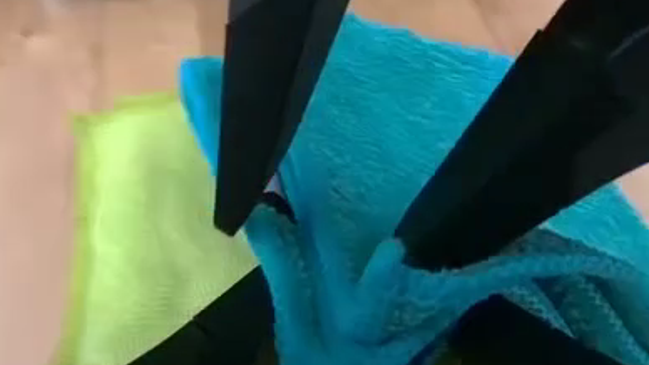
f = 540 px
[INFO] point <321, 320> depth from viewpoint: 3.5 in.
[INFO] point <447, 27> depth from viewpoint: 11.1 in.
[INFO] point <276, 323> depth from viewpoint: 3.2 in.
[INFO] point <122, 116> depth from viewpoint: 9.1 in.
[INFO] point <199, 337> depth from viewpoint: 2.7 in.
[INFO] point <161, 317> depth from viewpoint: 6.9 in.
